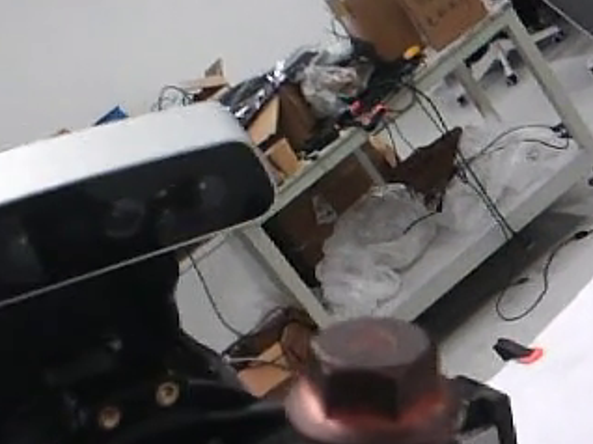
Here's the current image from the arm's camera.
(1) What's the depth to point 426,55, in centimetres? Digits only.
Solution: 278.8
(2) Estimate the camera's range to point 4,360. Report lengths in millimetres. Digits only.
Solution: 229
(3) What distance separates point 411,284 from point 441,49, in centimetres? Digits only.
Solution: 71.8
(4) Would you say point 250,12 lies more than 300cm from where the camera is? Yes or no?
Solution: Yes
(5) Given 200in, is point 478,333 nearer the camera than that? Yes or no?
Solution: Yes
